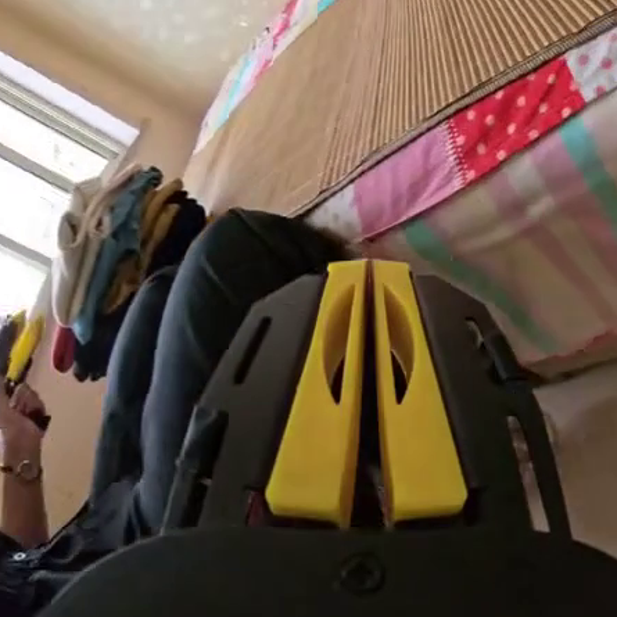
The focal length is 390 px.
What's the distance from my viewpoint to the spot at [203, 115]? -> 215.3 cm
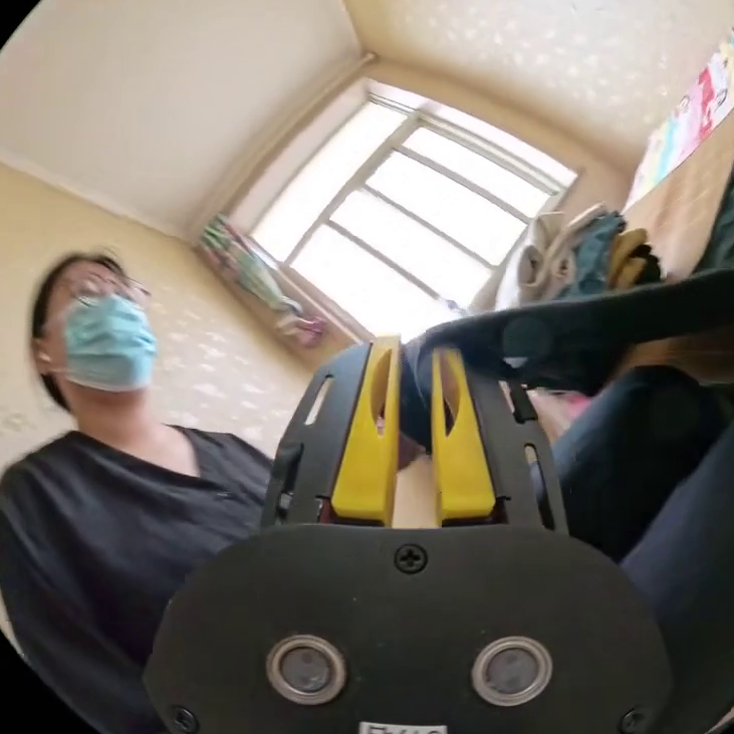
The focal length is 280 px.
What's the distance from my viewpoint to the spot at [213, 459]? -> 38.5 cm
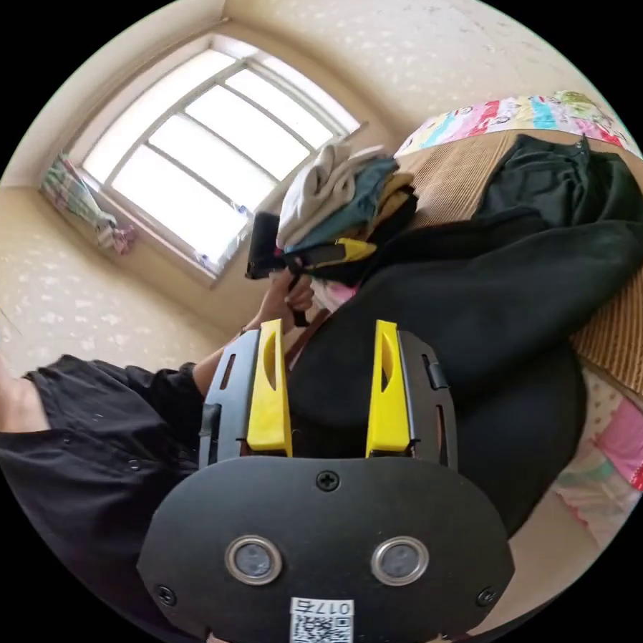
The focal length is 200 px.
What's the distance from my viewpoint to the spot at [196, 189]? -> 116.9 cm
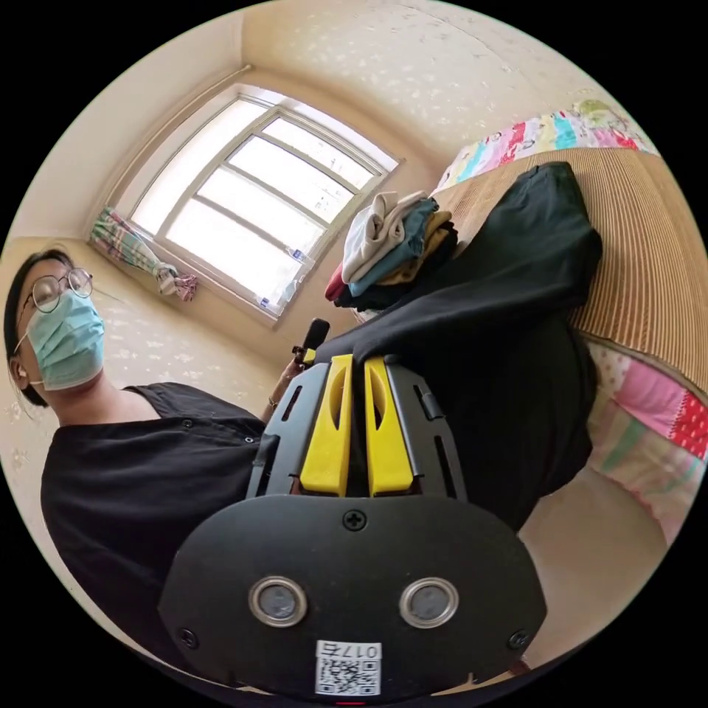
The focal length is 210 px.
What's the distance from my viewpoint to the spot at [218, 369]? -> 102.2 cm
